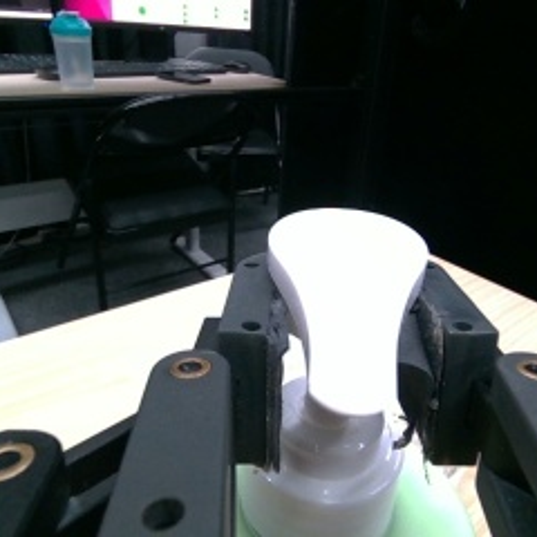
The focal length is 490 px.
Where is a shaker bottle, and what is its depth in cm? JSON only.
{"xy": [74, 45], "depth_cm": 112.9}
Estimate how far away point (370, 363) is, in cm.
7.9
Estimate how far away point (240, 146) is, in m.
1.45
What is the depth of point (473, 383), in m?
0.08
